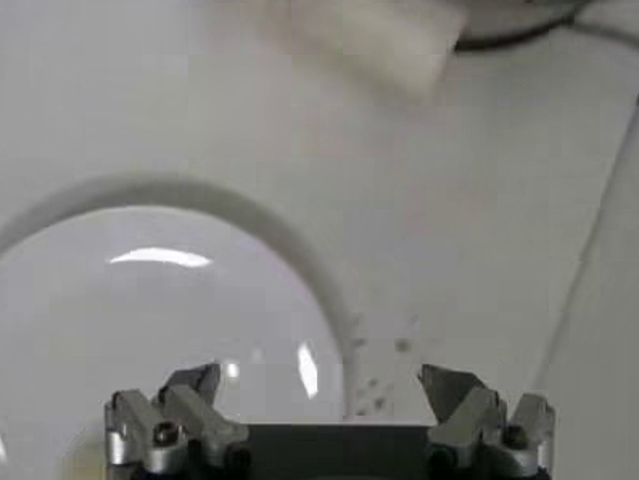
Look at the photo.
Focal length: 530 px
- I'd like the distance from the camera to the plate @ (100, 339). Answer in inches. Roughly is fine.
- Roughly 16 inches from the viewpoint.
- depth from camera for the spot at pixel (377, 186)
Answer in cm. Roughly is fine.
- The camera is 47 centimeters from the spot at pixel (377, 186).
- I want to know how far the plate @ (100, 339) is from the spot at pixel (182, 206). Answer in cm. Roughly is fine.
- Somewhere around 12 centimeters.
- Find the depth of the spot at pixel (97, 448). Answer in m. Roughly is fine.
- The spot at pixel (97, 448) sits about 0.40 meters away.
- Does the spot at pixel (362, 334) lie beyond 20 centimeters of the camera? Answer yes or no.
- yes
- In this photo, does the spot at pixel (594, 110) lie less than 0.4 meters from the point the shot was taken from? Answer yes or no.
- no
